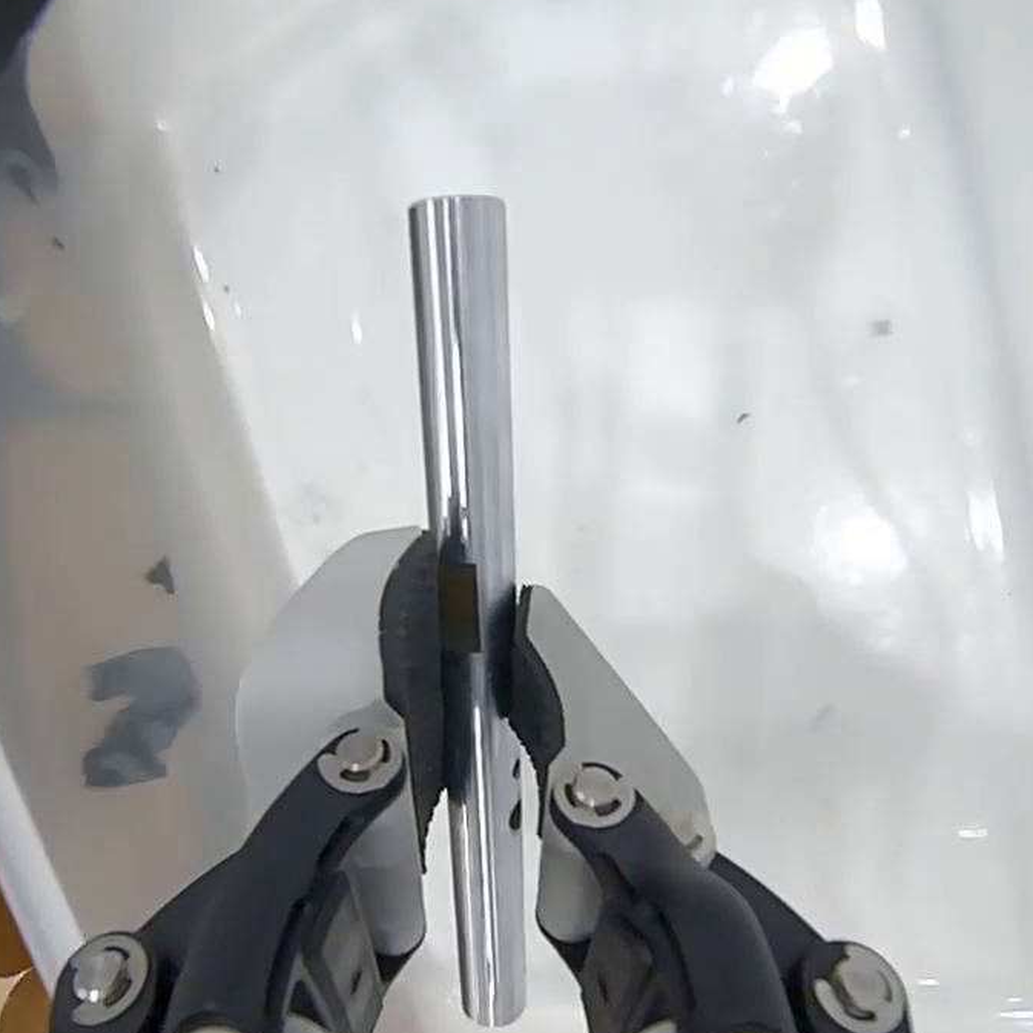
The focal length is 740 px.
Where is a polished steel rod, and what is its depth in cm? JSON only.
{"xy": [453, 232], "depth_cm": 10.6}
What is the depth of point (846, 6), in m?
0.130
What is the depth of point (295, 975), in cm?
7.3
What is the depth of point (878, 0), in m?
0.128
